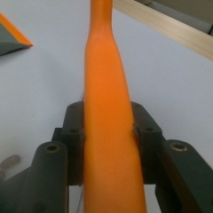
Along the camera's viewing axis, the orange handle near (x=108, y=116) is 9 centimetres out.
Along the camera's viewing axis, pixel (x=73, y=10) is 33 centimetres out.
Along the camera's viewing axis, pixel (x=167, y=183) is 7 centimetres out.
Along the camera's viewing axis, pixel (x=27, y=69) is 22 centimetres out.
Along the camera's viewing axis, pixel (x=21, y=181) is 6 centimetres out.
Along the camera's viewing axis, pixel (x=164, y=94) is 22 centimetres out.
